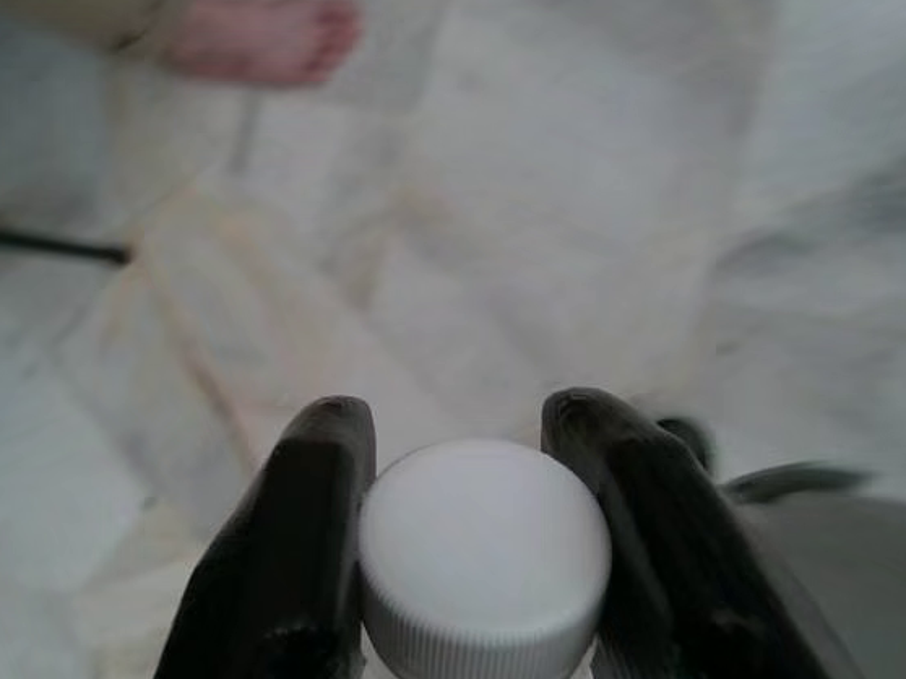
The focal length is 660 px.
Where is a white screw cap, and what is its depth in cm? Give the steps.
Pixel: (483, 553)
Endpoints: (364, 579), (608, 579)
Span in pixels = 608 - 364 = 244 px
Actual span ≈ 2.5 cm
Distance = focal length * actual span / span in pixels = 660 * 2.5 / 244 = 6.8 cm
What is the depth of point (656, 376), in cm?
62.8
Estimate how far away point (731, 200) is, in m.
0.63
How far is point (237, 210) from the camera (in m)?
0.79
